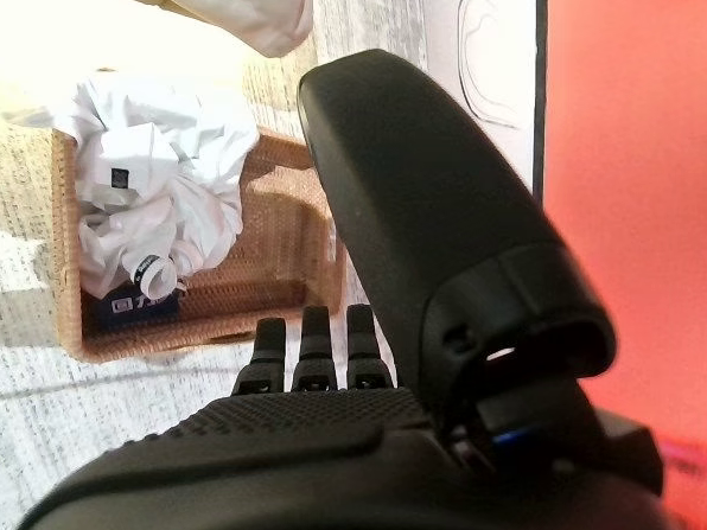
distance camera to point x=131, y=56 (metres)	0.642
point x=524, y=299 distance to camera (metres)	0.049
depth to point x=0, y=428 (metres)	0.543
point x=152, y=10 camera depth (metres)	0.661
